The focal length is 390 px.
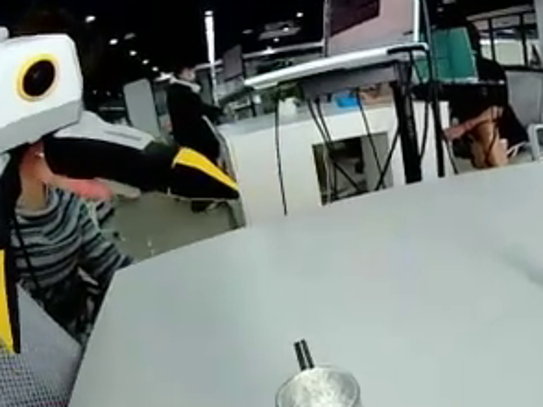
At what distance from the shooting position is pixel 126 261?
2.531 feet

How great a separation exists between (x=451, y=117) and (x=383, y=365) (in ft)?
6.897

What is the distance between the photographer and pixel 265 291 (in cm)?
27.5

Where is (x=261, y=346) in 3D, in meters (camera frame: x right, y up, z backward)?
(-0.007, -0.080, -0.211)

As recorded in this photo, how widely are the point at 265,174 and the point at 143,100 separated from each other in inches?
141.03

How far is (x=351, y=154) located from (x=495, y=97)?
101.5 centimetres

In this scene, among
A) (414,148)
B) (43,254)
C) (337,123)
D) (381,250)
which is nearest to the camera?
(381,250)

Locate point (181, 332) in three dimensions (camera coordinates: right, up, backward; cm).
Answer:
(-6.2, -8.3, -24.8)

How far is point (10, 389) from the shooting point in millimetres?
187

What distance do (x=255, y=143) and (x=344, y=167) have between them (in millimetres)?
865

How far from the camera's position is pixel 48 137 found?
0.224 meters

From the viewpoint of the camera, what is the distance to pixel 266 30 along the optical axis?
4.995 m

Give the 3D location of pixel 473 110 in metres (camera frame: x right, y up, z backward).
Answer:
(1.024, 0.550, -1.847)

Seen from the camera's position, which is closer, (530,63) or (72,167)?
(72,167)

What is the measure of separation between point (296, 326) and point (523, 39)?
638.5 cm

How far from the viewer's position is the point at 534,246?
24.8 centimetres

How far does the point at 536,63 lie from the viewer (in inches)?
184.32

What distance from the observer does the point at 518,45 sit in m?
4.788

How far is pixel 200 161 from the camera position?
0.821ft

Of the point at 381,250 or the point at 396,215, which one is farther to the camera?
the point at 396,215

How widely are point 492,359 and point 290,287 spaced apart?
0.149 m

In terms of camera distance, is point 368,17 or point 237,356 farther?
point 368,17

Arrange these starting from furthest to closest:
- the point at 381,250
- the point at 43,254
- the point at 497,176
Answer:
the point at 43,254 > the point at 497,176 > the point at 381,250
